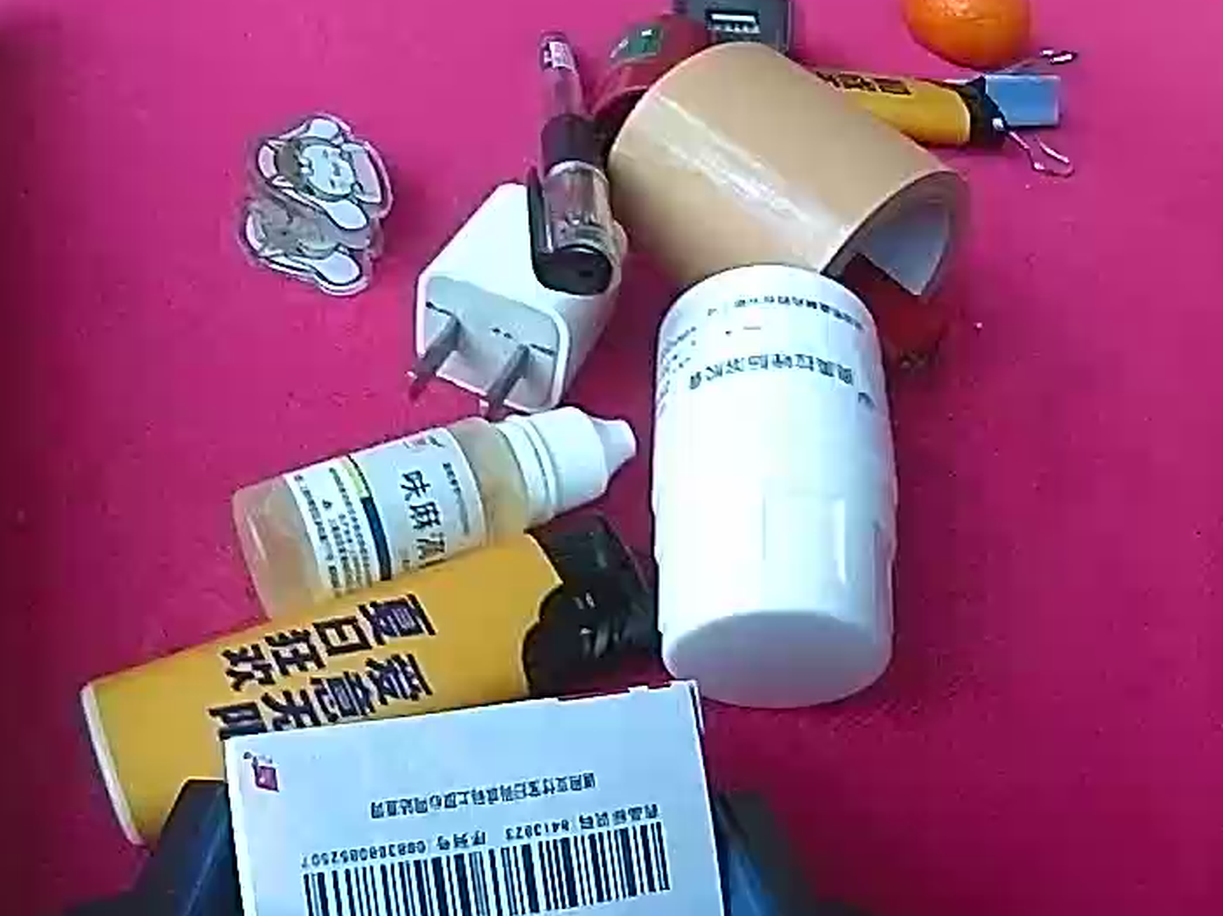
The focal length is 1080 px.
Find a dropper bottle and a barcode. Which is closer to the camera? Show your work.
Dropper bottle: pixel (414, 508), depth ≈ 14.7 cm
Barcode: pixel (484, 874), depth ≈ 9.5 cm
Depths: 9.5 < 14.7
Answer: barcode
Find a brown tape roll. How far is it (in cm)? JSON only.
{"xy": [763, 168], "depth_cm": 16.5}
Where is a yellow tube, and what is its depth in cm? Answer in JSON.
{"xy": [309, 674], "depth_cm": 13.7}
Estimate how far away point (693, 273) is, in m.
0.177
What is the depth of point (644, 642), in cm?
14.8
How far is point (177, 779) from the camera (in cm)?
12.9
